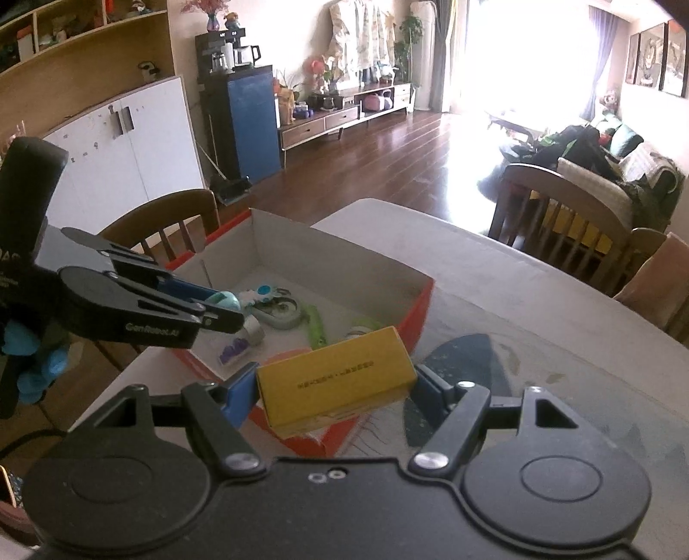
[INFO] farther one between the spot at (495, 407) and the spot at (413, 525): the spot at (495, 407)
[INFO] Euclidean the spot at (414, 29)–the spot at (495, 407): 452.2 cm
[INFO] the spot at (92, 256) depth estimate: 16.3 cm
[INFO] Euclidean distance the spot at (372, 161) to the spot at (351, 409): 277.7 cm
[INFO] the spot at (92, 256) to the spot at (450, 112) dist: 496.2 cm
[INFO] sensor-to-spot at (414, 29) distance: 293.5 cm
